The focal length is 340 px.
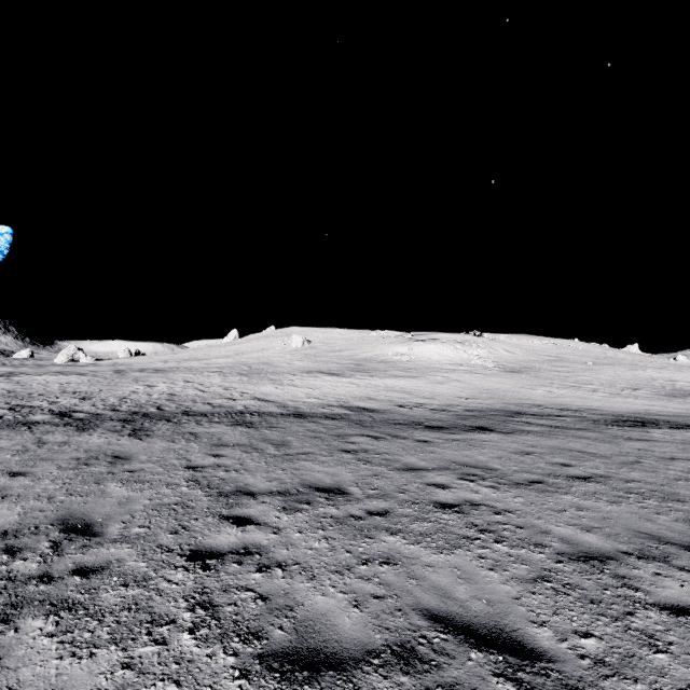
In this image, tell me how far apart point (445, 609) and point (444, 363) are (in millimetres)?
37665

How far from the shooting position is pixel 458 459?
30.8ft

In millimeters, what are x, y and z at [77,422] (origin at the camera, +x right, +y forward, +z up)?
(-10623, 13680, -3057)

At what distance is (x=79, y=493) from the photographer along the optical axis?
6625 millimetres

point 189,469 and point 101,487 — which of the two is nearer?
point 101,487

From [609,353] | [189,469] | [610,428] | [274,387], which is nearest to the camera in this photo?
[189,469]

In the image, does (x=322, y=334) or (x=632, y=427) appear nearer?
(x=632, y=427)

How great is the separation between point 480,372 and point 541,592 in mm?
34321

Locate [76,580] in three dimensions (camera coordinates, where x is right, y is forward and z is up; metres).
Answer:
(-3.16, 4.05, -2.77)

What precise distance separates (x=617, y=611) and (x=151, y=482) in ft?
25.8

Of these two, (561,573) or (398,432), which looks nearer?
(561,573)

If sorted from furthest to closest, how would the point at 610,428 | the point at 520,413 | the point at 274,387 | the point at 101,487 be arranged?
the point at 274,387 > the point at 520,413 > the point at 610,428 > the point at 101,487

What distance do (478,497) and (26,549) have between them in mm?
7258

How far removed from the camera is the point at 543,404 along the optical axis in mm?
21484

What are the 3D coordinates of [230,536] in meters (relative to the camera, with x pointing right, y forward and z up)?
(-1.71, 5.13, -2.84)

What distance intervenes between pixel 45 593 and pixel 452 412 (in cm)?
1692

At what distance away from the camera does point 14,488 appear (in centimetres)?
678

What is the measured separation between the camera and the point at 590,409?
2020 cm

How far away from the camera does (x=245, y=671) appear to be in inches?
115

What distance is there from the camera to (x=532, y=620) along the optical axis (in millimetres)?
3561

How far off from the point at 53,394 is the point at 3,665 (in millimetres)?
24786

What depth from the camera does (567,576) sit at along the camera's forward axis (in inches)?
170

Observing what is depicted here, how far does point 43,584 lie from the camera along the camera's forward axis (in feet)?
13.0
